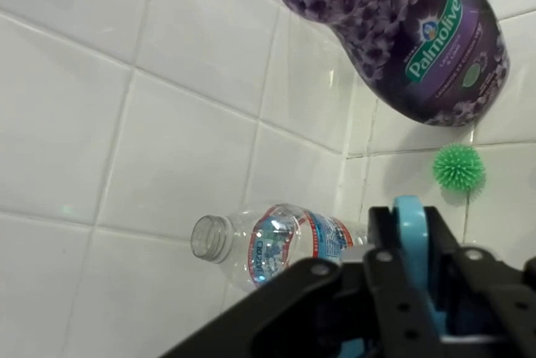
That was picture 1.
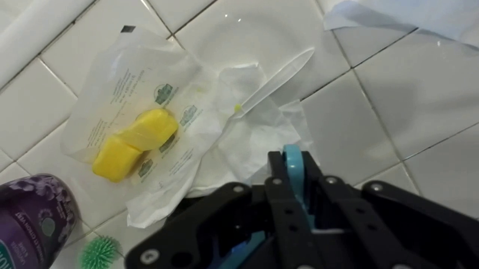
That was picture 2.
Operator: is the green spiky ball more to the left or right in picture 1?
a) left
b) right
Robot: b)
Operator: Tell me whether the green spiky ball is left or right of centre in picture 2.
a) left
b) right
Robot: a)
